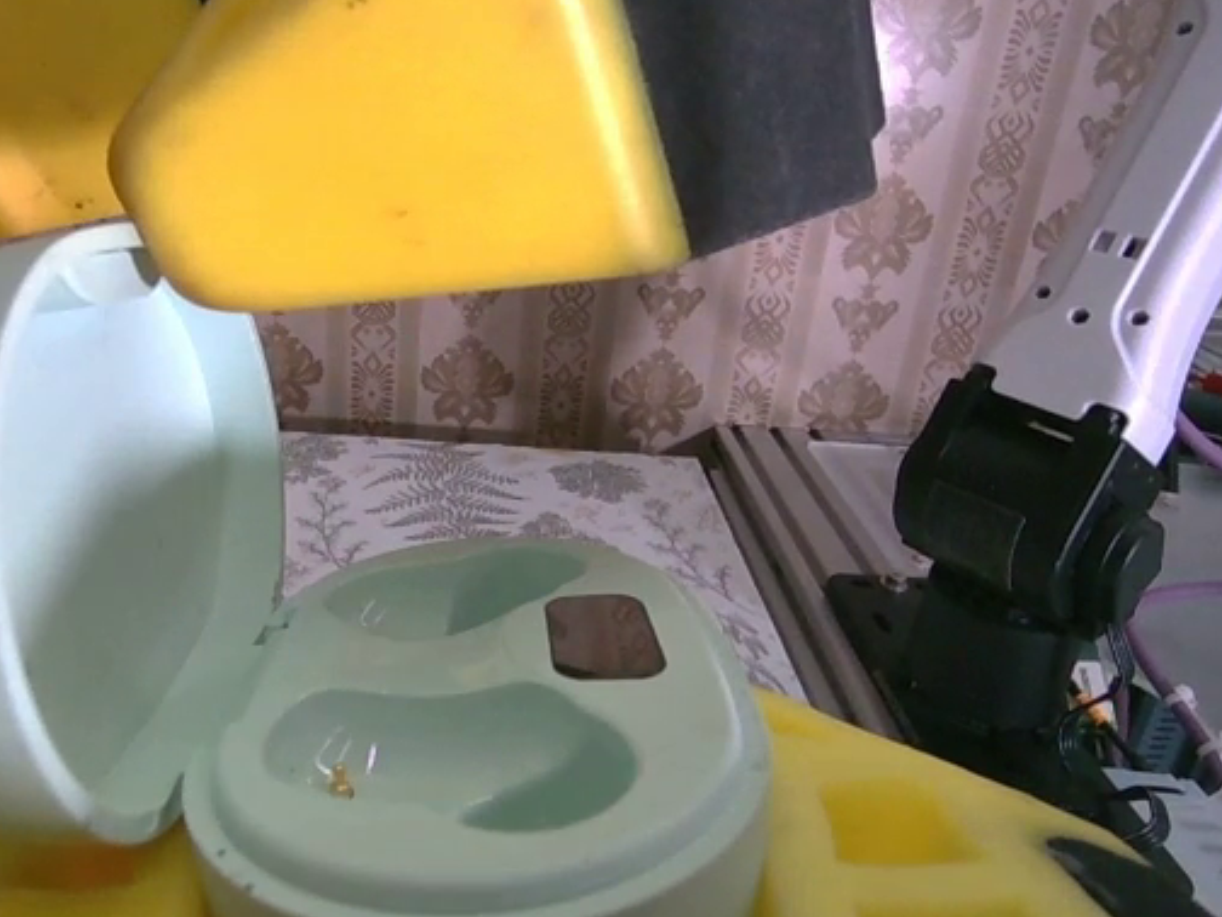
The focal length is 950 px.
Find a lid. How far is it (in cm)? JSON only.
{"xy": [61, 513], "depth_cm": 6.7}
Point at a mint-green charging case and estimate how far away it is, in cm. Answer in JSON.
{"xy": [66, 442], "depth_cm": 6.7}
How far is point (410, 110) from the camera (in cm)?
6.3
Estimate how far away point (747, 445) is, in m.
0.680
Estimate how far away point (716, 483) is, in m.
0.634
